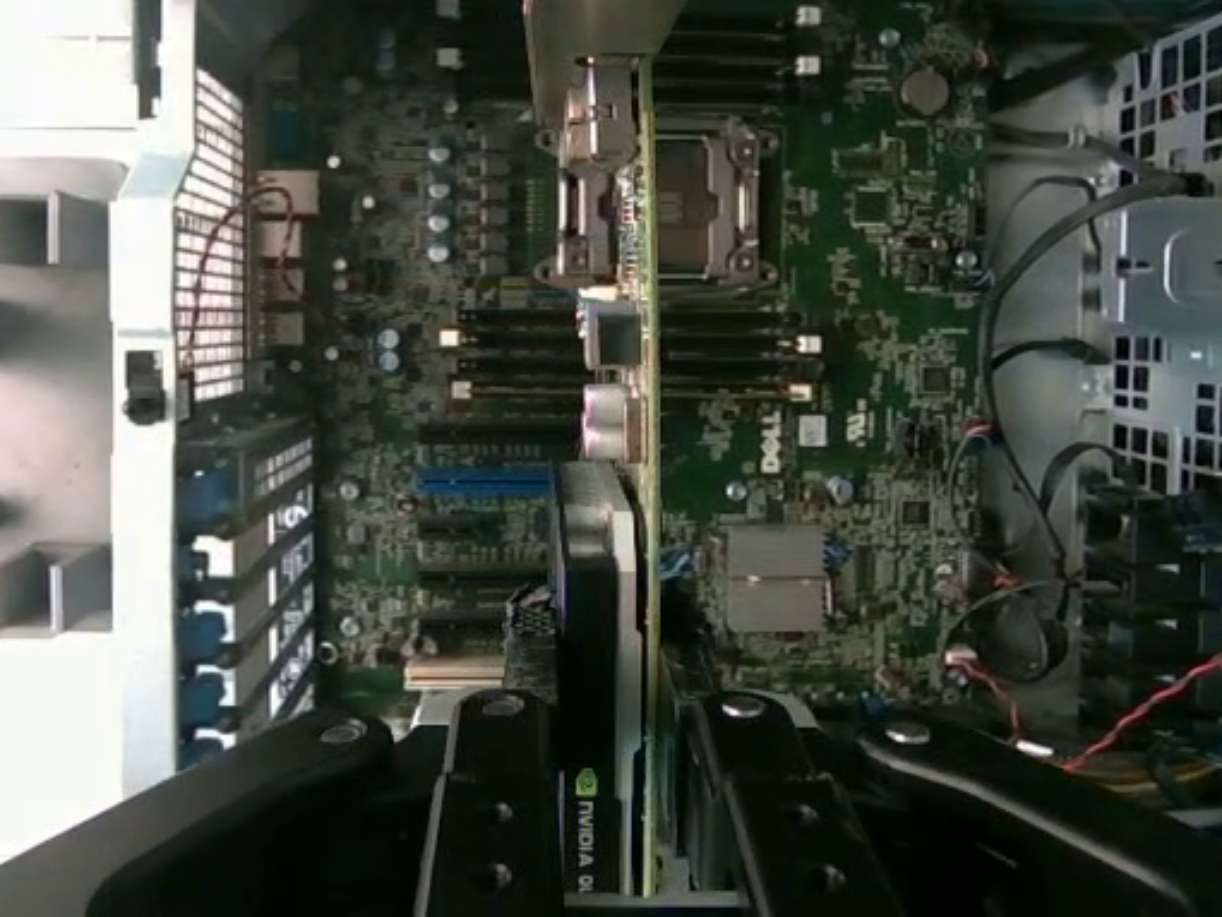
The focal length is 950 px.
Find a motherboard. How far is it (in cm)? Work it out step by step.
Location: (774, 274)
Endpoints: (274, 355), (971, 355)
Size in pixels = 971 - 274 = 697 px
Actual size ≈ 29.5 cm
Depth = focal length * actual size / size in pixels = 950 * 29.5 / 697 = 40.2 cm
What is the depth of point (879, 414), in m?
0.407
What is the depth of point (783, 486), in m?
0.407
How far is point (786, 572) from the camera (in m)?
0.403
